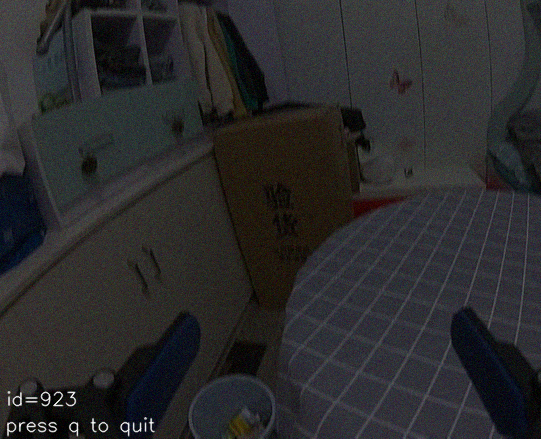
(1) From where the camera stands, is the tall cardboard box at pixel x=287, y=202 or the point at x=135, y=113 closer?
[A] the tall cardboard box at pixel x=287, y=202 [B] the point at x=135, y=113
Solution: B
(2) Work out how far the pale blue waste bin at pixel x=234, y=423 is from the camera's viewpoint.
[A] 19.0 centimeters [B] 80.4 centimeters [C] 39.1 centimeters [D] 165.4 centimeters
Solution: B
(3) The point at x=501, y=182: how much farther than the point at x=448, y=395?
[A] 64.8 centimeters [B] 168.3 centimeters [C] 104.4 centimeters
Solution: C
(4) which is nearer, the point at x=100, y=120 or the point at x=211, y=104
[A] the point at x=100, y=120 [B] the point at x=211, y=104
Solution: A
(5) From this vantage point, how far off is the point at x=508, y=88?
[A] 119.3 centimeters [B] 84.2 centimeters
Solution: A
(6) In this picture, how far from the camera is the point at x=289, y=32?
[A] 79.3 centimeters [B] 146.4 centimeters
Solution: B
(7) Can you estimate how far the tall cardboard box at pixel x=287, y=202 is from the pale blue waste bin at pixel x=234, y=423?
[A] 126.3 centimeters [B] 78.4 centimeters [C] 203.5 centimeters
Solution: B
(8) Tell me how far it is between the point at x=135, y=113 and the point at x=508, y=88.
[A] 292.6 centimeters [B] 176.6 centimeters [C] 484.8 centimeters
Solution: B
